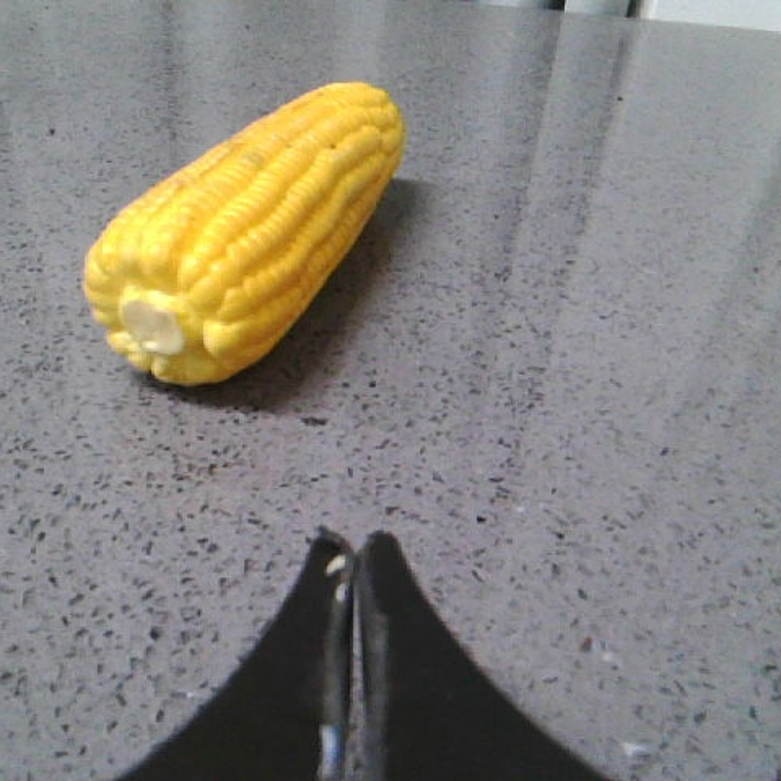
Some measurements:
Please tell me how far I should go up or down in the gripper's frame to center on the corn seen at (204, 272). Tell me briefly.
Go 2.8 cm up.
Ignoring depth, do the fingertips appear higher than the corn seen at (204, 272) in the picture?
No.
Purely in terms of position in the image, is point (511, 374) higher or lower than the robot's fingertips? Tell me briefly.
In the image, point (511, 374) appears higher than the robot's fingertips.
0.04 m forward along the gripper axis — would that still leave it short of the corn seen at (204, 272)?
Yes
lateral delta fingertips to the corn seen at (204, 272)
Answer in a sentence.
The sideways correction needed to align the end effector with the corn seen at (204, 272) is 3.5 cm left.
